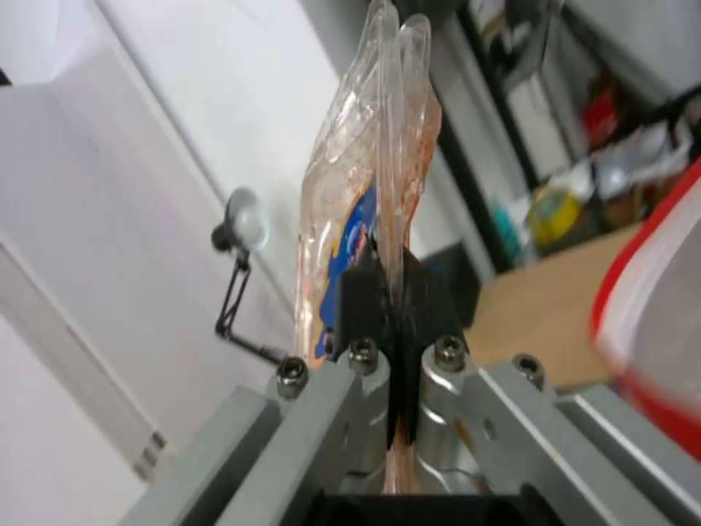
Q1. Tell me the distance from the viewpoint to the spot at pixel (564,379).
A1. 20.2 inches

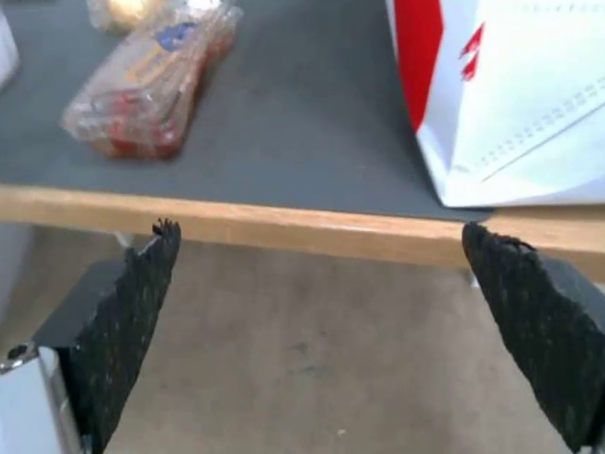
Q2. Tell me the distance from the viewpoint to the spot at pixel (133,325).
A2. 3.5 inches

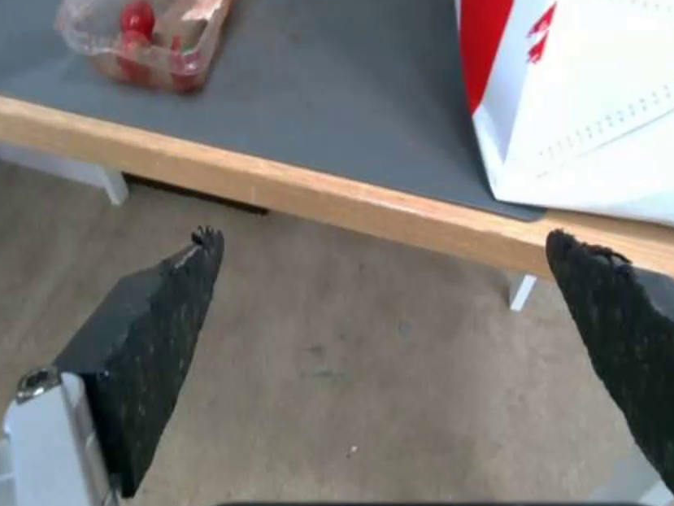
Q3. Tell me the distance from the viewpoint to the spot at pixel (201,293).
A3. 4.3 inches

